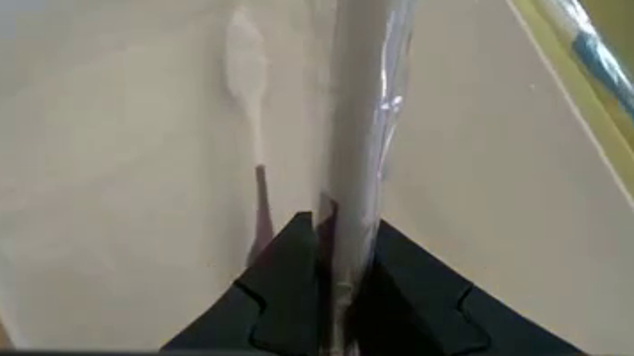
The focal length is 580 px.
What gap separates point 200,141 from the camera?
0.18m

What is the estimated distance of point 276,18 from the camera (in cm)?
19.6

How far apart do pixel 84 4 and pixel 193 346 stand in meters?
0.11

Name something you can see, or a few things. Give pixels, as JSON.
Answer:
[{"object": "clear-wrapped whitish toothbrush", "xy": [365, 24]}]

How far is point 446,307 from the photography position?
2.80 inches

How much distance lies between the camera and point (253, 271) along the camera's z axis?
80 mm

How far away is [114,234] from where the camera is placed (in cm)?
16.5

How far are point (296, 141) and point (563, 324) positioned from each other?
9.9 centimetres

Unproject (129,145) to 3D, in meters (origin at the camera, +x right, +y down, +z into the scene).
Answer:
(-0.058, -0.010, 0.172)

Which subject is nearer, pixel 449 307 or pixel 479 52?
pixel 449 307

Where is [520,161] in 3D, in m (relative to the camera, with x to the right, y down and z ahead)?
(0.057, -0.005, 0.166)

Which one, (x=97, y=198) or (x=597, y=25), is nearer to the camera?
(x=97, y=198)

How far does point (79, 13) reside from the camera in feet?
0.47

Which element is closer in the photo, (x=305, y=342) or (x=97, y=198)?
(x=305, y=342)

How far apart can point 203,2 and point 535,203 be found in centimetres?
11.8

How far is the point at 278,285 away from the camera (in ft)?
0.25

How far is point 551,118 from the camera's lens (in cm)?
15.6

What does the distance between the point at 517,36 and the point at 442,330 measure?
0.11 m
